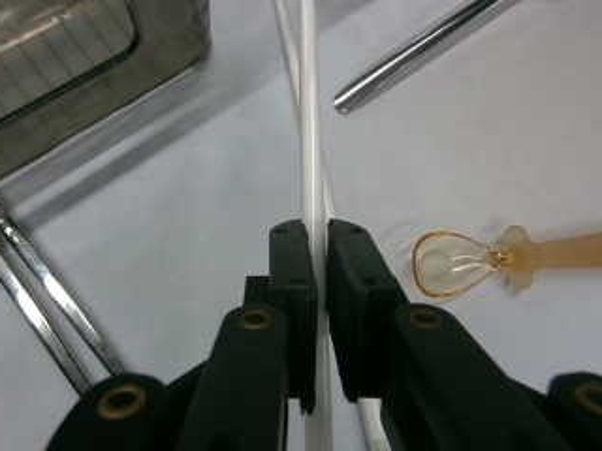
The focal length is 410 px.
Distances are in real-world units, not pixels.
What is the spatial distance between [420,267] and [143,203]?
0.397 ft

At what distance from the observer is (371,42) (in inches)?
7.90

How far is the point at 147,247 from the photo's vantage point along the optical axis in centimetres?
16.4

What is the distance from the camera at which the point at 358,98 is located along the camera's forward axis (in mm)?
191

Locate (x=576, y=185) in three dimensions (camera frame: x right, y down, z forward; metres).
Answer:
(0.131, -0.019, 0.200)

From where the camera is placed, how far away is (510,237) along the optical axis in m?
0.181

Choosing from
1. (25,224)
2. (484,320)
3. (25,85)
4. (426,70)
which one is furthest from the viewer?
(426,70)

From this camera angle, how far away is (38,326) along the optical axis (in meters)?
0.150

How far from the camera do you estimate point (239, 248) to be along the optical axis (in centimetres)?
17.0

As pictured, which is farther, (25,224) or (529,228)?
(529,228)

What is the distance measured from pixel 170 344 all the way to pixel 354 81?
0.468 ft

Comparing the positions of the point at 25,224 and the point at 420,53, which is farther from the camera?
the point at 420,53

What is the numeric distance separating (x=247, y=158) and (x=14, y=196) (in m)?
0.097

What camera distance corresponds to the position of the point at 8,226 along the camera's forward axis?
0.512ft

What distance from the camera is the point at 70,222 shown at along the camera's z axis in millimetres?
161

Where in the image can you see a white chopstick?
[309, 141]

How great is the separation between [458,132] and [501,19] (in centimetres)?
7.1

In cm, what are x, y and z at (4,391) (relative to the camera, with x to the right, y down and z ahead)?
(-11.0, 6.2, 14.5)
